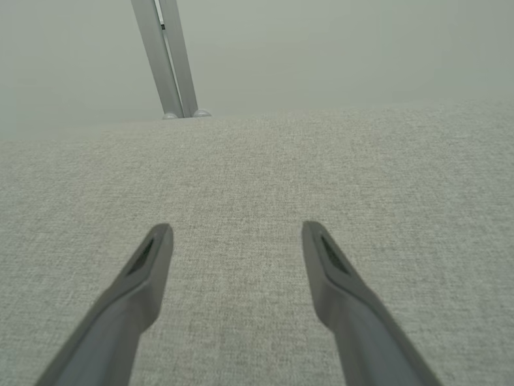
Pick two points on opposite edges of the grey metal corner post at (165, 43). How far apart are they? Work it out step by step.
Physical size ≈ 7.4 cm
Opposite edges: (145, 49), (183, 39)
Size in pixels = √((183 - 145)² + (49 - 39)²) = 39 px
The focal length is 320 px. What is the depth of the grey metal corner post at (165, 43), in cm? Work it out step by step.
Distance = focal length × physical size / size in pixels = 320 × 7.4 / 39 = 60.7 cm
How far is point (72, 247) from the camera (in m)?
0.19
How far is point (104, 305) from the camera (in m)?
0.07
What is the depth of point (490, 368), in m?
0.11
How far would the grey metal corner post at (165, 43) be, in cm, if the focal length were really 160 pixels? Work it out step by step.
Distance = focal length × physical size / size in pixels = 160 × 7.4 / 39 = 30.4 cm
